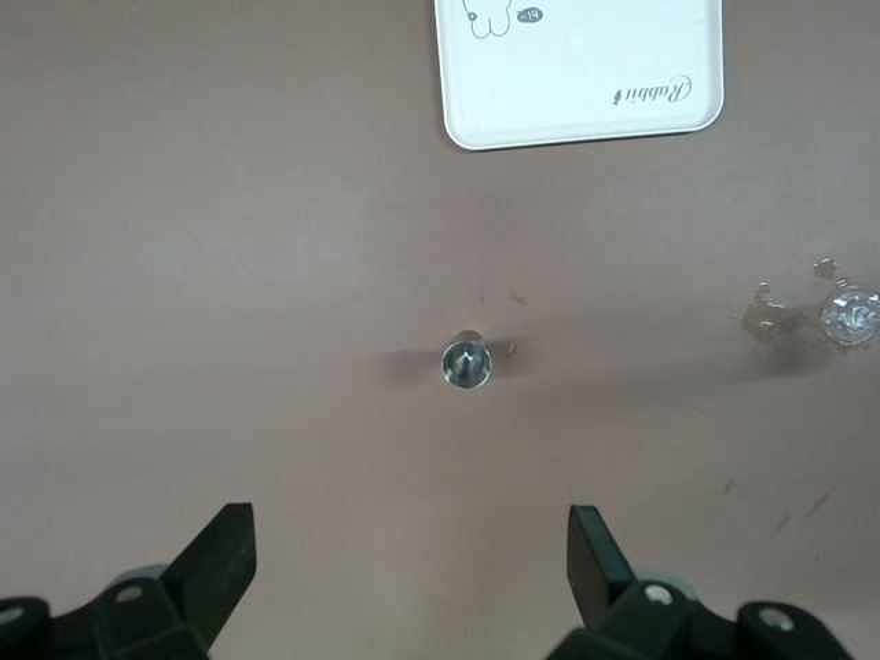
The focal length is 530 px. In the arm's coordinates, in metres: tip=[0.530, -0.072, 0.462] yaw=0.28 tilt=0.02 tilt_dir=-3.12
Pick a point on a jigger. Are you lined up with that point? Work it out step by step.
Jigger: at (465, 362)
Where the gripper would land: (442, 368)
Error right in the picture ~ 0.024 m
Error up in the picture ~ 0.007 m
Picture right, in the arm's axes = (cos(yaw), sin(yaw)) = (cos(0.28), sin(0.28)) = (0.961, 0.276)
Picture up, in the arm's axes = (-sin(yaw), cos(yaw)) = (-0.276, 0.961)
Move = error right * picture right + error up * picture up = 0.024 * (0.961, 0.276) + 0.007 * (-0.276, 0.961) = (0.021, 0.013) m
New position = tip + move = (0.530, -0.072) + (0.021, 0.013) = (0.551, -0.059) m
Length of the move = sqrt(0.021**2 + 0.013**2) = 0.025 m
Lined up (within 0.02 m)? 0.025 >= 0.02, so no
